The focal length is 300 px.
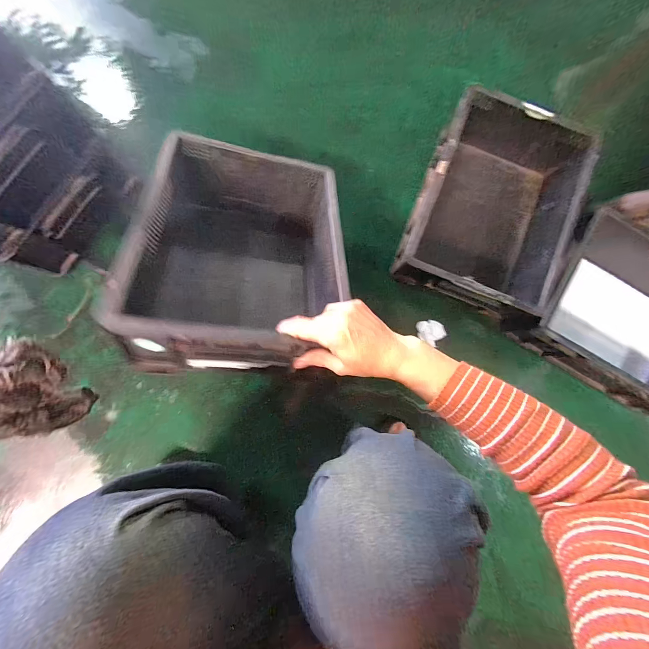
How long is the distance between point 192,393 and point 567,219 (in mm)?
718

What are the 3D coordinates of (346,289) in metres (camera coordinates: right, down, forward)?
(0.027, -0.043, 0.366)

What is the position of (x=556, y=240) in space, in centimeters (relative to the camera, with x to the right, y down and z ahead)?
(39.0, -14.1, 50.2)

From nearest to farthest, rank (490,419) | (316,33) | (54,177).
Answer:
(490,419) → (54,177) → (316,33)

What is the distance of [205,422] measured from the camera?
555 millimetres

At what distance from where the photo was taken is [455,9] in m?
0.647

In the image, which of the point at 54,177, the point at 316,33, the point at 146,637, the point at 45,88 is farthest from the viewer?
the point at 316,33

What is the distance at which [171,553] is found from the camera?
0.674 feet

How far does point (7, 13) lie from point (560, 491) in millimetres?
1151

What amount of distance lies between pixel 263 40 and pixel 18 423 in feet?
2.658

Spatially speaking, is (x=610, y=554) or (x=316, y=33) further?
(x=316, y=33)

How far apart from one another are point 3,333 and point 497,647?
3.579 ft

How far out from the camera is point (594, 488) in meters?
0.228

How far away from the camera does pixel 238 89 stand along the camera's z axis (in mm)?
638

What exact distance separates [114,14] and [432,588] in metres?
1.050

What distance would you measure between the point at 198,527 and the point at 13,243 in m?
0.514

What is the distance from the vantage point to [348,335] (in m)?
0.286

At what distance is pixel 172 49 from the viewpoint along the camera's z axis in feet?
2.024

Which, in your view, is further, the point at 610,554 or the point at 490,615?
the point at 490,615

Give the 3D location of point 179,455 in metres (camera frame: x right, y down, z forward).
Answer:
(-0.269, 0.243, 0.552)

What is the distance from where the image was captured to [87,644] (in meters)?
0.158

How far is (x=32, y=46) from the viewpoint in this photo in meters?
0.591

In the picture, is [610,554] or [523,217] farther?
[523,217]
